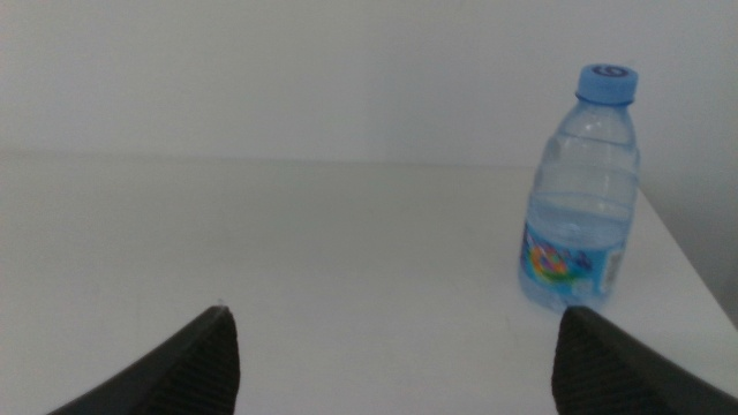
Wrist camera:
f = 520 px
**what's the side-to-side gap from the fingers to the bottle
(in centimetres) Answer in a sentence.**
The arm's lateral step to align the jaws with the bottle is 12.7 cm right.

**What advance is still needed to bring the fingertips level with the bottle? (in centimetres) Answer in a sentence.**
In the pointing direction, the distance still to close between the jaws and the bottle is 21.0 cm.

